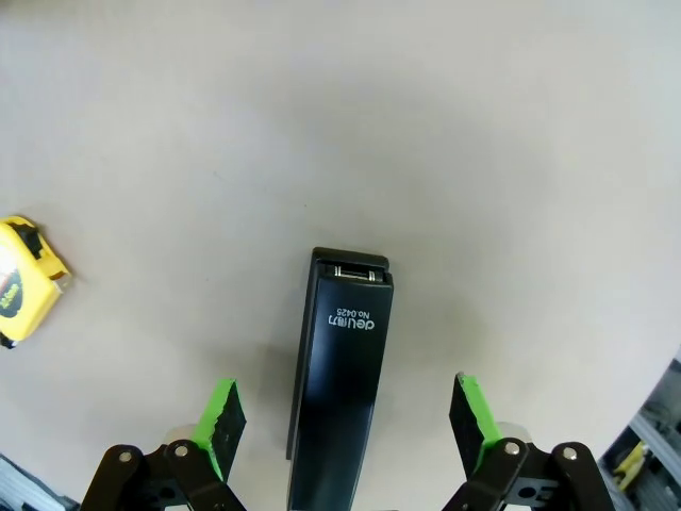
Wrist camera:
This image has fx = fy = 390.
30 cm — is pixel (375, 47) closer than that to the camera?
yes
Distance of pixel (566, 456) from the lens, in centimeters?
8.2 cm
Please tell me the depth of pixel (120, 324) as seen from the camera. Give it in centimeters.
17.2 cm
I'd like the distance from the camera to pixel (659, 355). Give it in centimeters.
19.7 cm
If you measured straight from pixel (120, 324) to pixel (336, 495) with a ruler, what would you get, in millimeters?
132 mm
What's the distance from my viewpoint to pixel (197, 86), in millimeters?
140 mm
